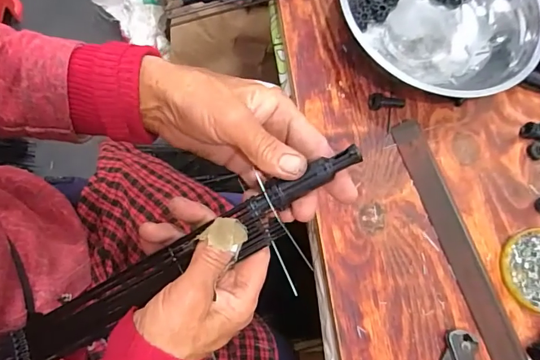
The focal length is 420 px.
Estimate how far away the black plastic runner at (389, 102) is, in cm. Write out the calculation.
Opposite edges: (368, 103), (405, 100)
Actual span ≈ 4.1 cm
Span in pixels = √((405 − 368)² + (103 − 100)²) = 37 px
Depth = focal length × actual span ÷ span in pixels = 420 × 4.1 ÷ 37 = 46.5 cm
